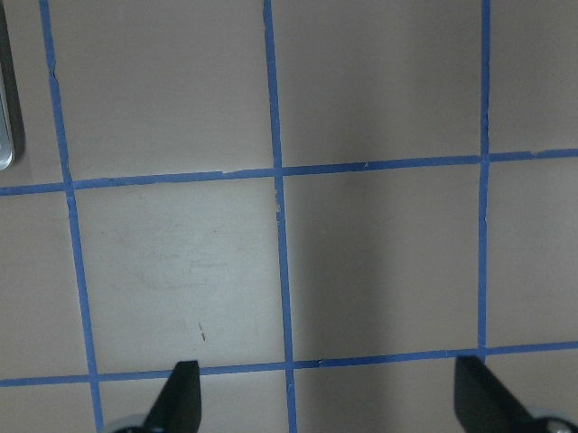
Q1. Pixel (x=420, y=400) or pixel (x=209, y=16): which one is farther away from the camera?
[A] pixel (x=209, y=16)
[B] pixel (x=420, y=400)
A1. [B]

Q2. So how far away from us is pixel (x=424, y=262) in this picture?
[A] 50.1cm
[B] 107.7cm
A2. [A]

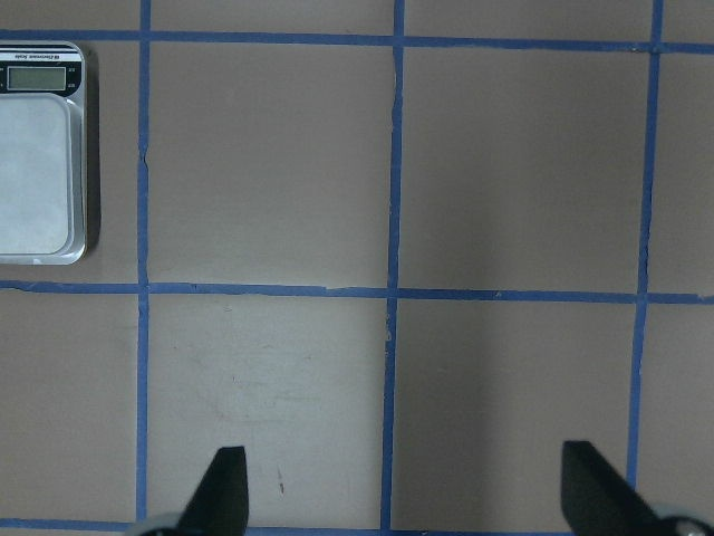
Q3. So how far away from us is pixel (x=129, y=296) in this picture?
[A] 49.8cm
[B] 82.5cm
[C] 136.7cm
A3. [A]

